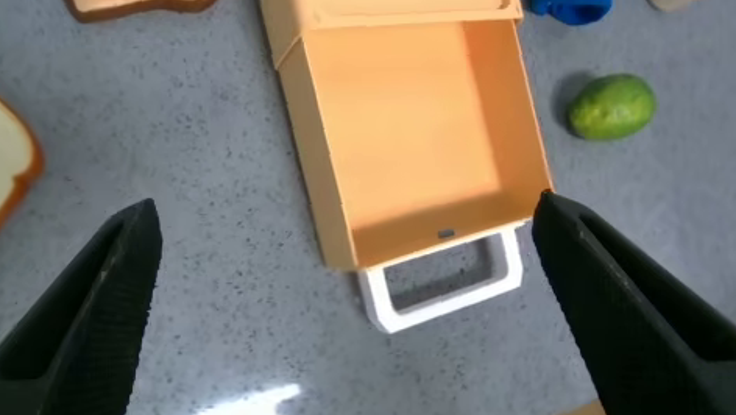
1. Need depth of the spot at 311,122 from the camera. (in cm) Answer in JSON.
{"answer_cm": 36.5}
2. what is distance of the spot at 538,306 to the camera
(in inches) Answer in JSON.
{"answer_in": 19.6}
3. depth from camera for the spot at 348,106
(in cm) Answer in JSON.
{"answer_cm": 42.7}
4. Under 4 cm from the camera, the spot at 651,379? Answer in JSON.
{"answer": false}
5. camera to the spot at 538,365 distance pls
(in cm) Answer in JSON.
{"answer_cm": 48.8}
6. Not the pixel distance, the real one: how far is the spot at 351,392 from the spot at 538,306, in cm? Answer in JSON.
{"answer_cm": 20.8}
